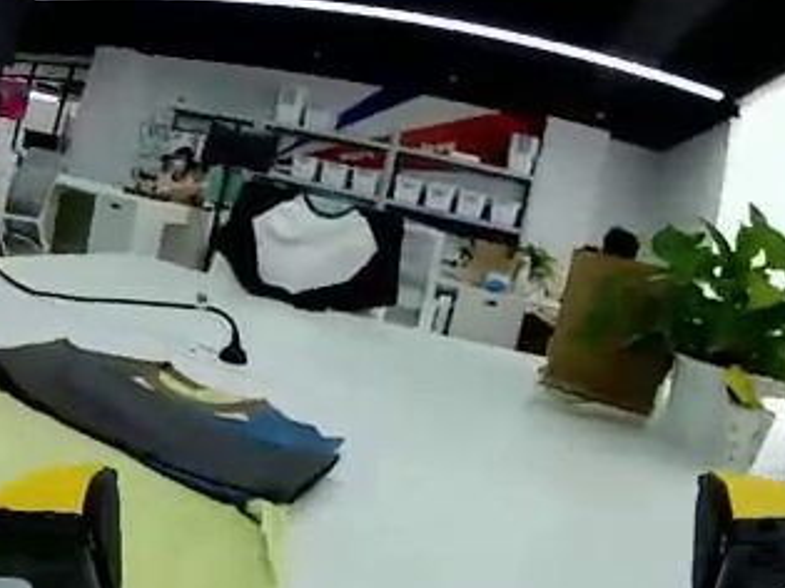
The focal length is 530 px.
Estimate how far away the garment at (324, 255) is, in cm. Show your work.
Real size ~ 45.5 cm
Edge pixels: (223, 230), (397, 273)
Size in the image = sqrt((397 - 223)**2 + (273 - 230)**2) = 179 px
Depth = focal length * real size / size in the image = 530 * 45.5 / 179 = 134.7 cm
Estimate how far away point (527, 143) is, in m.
5.303
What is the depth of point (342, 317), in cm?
111.5
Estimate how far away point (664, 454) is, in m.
0.597
